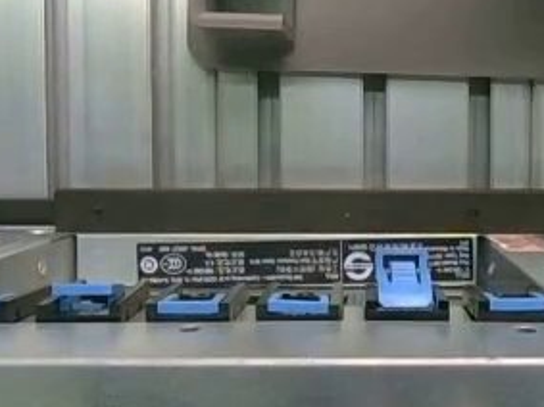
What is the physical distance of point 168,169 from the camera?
292 mm

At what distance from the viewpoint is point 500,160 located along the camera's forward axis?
278 millimetres

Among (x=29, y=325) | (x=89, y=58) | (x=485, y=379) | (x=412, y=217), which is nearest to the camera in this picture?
(x=485, y=379)

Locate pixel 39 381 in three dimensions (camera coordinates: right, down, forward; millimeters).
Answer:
(-35, 27, 124)

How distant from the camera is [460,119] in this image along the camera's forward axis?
10.99 inches

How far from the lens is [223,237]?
0.906ft

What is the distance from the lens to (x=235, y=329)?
138mm

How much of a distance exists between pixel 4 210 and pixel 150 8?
0.301 feet

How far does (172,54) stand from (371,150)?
8.3 centimetres

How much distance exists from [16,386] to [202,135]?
175 mm

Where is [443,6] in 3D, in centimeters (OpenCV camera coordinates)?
(6.3, -7.3, 27.2)

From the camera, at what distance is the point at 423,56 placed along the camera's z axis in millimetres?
274

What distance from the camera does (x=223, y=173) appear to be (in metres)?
0.290

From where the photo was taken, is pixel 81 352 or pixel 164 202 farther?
pixel 164 202

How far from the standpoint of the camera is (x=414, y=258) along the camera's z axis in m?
0.163

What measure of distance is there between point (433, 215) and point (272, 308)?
13.5cm

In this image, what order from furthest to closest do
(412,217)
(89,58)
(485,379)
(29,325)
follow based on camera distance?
(89,58) > (412,217) > (29,325) > (485,379)

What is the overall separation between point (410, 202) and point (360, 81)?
5.1 cm

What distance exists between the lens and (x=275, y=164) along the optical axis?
0.943ft

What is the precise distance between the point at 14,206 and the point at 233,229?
8.3 centimetres

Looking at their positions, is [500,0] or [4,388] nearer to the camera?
[4,388]

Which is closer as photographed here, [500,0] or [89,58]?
[500,0]

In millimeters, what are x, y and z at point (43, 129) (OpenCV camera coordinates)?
(-84, -28, 295)
